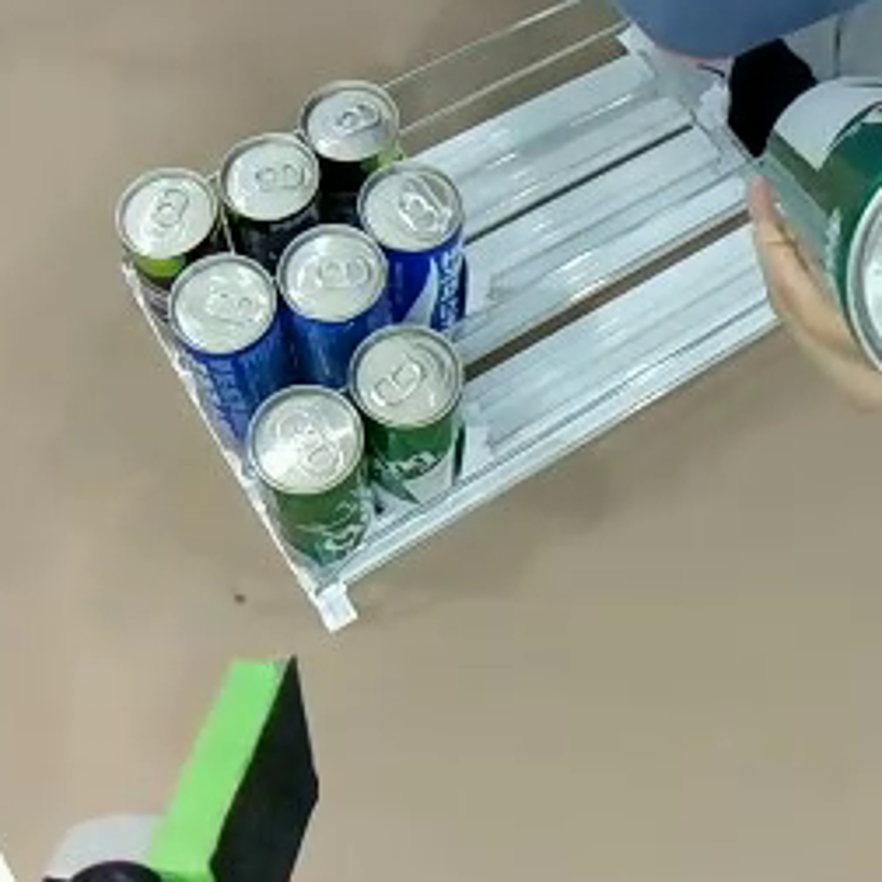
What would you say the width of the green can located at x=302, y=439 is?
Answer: 0.045 m
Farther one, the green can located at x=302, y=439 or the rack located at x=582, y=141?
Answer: The rack
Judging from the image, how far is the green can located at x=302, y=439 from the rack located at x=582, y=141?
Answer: 0.323 m
